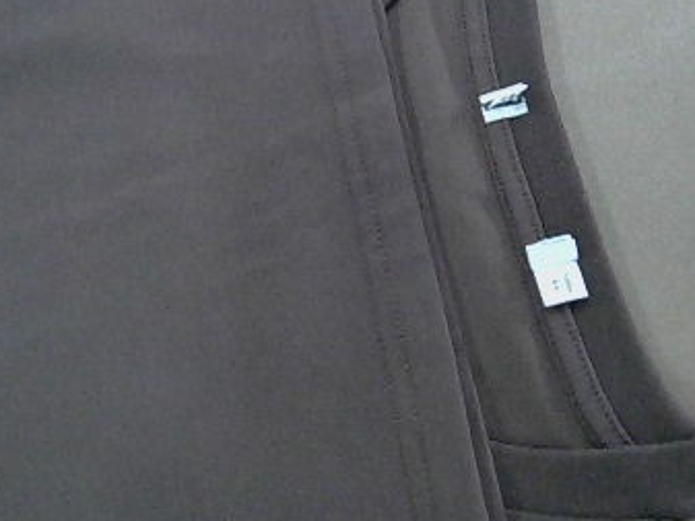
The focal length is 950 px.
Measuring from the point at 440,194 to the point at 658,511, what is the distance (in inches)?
4.16

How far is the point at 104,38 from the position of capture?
344 millimetres

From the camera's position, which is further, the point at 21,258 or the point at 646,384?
the point at 21,258

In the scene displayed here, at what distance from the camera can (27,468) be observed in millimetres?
306

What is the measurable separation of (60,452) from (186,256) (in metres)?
0.073

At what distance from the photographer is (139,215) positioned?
0.317 m

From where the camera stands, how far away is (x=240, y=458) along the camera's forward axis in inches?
11.08

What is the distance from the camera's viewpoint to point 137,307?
30.8 cm

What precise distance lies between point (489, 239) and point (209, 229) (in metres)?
0.092

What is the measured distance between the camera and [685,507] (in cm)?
23.6

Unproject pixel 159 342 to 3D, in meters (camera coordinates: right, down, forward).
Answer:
(-0.059, 0.026, 0.301)

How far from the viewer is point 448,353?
268 millimetres

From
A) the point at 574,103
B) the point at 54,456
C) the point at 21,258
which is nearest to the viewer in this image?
the point at 574,103

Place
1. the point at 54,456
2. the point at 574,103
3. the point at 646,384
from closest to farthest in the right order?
the point at 646,384 < the point at 574,103 < the point at 54,456

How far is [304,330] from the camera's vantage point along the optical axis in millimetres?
285

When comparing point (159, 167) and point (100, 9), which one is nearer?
point (159, 167)

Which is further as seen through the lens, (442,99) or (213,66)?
(213,66)

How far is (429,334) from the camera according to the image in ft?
0.889

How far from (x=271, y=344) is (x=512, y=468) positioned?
3.16 inches

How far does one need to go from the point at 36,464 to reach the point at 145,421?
0.133 ft

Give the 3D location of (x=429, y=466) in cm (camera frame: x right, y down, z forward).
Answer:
(2.2, 5.6, 26.1)

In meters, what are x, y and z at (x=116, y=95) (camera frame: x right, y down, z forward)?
(-0.081, -0.058, 0.334)

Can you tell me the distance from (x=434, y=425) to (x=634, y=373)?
0.055 meters
